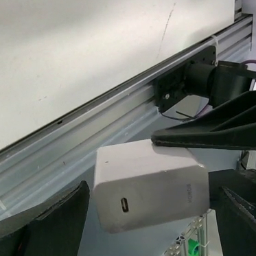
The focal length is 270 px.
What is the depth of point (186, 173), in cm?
12.8
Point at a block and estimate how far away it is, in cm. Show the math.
Pixel: (149, 191)
Endpoints: (92, 192), (207, 172)
Size in pixels = sqrt((207 - 92)**2 + (192 - 172)**2) = 117 px
Real size ~ 5.5 cm
Distance from the camera = focal length * real size / size in pixels = 270 * 5.5 / 117 = 12.7 cm
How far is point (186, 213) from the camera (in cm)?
13.5
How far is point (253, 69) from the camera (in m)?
0.750
